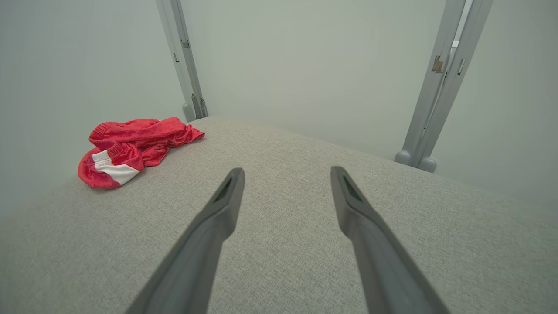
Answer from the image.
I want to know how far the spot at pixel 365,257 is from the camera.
About 6.8 cm

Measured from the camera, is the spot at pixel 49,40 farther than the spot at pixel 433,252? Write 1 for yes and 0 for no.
1

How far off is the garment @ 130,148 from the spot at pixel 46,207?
About 16.0 cm

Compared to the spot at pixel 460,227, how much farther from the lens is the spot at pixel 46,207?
About 8.2 cm

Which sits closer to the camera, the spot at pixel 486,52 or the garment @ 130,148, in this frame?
The garment @ 130,148

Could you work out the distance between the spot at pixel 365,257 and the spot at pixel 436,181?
About 33.8 cm

